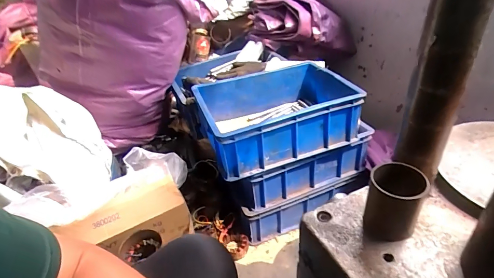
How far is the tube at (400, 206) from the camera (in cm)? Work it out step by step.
Opposite edges: (393, 161), (393, 242)
Physical size ≈ 11.3 cm
Size in pixels = 242 − 161 = 81 px
Focal length ≈ 320 px
Depth = focal length × physical size ÷ size in pixels = 320 × 11.3 ÷ 81 = 44.6 cm
